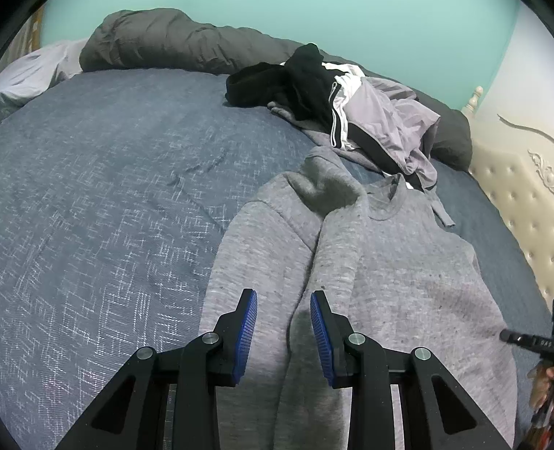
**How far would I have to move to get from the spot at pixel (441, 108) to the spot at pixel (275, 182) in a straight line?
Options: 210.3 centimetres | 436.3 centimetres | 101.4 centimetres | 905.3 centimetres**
101.4 centimetres

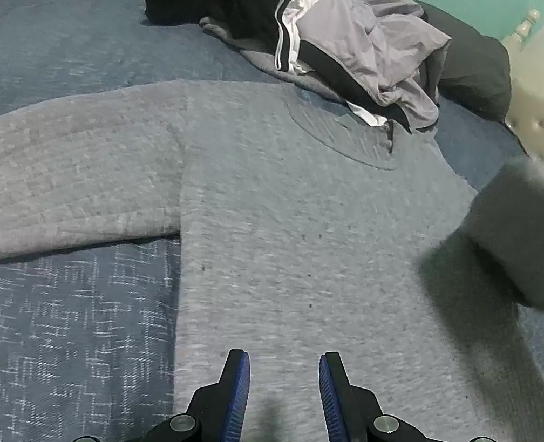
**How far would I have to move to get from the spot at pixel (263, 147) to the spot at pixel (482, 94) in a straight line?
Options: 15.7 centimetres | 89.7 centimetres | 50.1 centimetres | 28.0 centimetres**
89.7 centimetres

